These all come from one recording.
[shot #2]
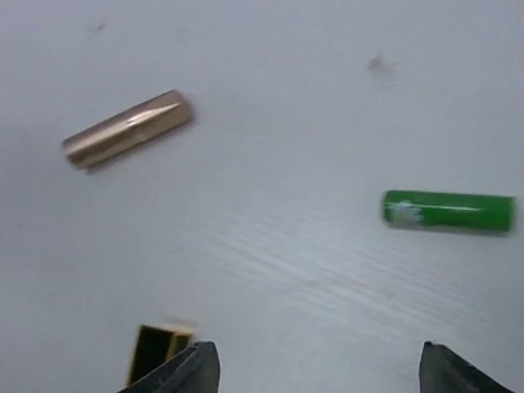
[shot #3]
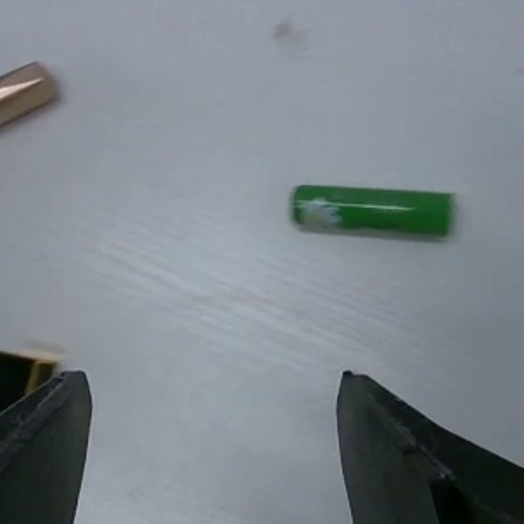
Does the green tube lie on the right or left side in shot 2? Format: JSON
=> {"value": "right"}
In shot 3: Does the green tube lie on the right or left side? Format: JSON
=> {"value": "right"}
